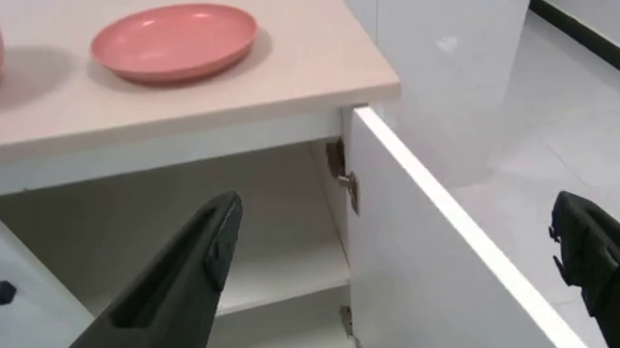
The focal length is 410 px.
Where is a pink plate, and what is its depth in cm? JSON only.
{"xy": [179, 42], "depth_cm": 42.2}
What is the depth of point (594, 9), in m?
1.876
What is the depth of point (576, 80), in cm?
169.1
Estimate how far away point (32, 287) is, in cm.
46.8
